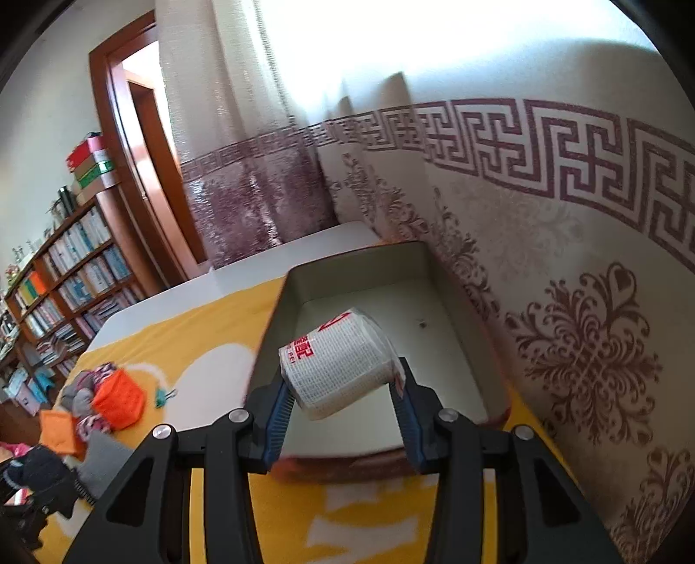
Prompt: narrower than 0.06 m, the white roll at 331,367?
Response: yes

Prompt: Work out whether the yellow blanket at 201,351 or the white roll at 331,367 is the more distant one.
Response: the yellow blanket

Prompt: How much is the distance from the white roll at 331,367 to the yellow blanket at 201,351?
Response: 30.4 cm

